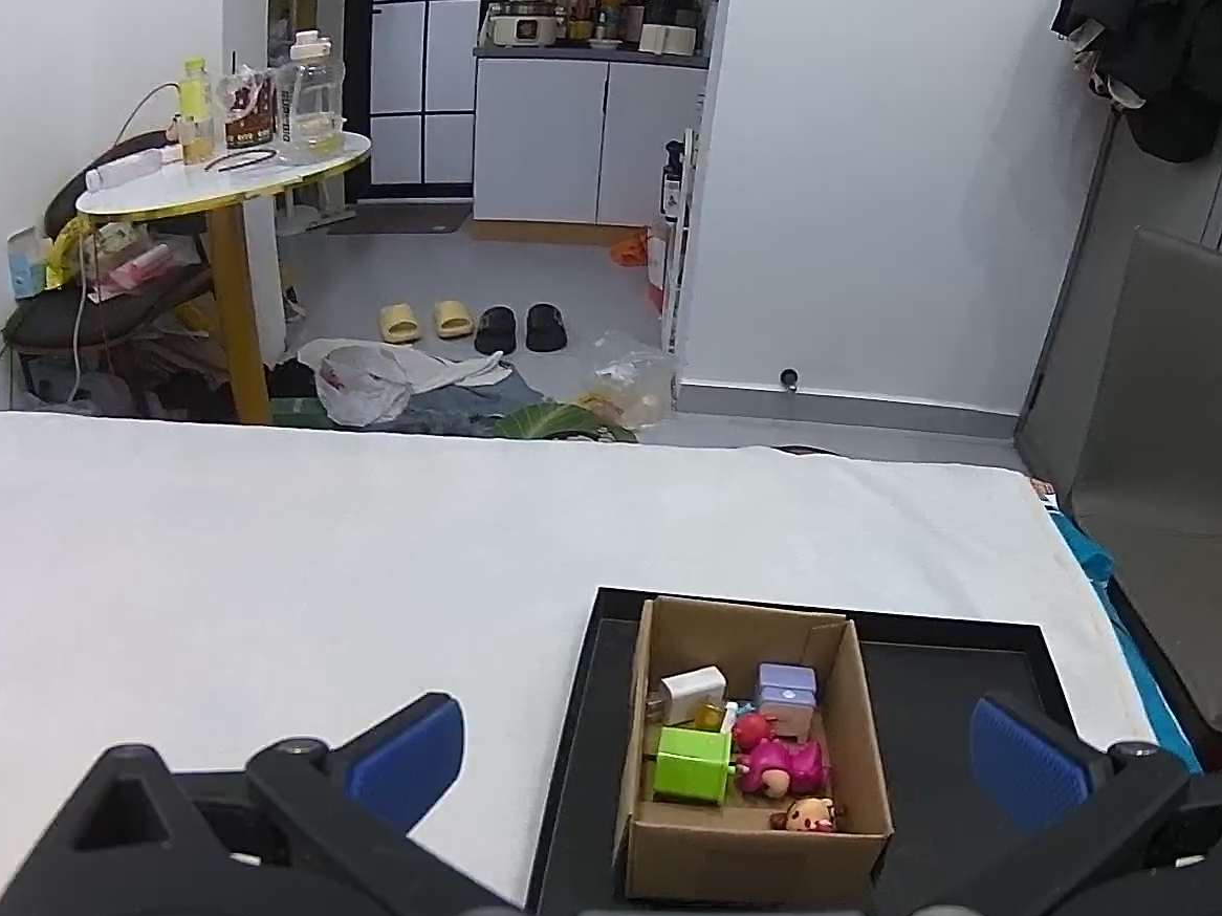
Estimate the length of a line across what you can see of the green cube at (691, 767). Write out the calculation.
True span: about 4.4 cm
Edges: (687, 800), (697, 730)
Apparent span = sqrt((697 - 687)^2 + (800 - 730)^2) = 71 px
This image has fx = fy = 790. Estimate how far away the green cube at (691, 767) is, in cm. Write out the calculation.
Distance from the camera = focal length * true span / apparent span = 790 * 4.4 / 71 = 49.0 cm
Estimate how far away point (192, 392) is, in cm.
133.3
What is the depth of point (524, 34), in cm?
213.7
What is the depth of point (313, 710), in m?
0.502
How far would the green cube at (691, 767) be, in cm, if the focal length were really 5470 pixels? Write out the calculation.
Distance from the camera = focal length * true span / apparent span = 5470 * 4.4 / 71 = 339.0 cm
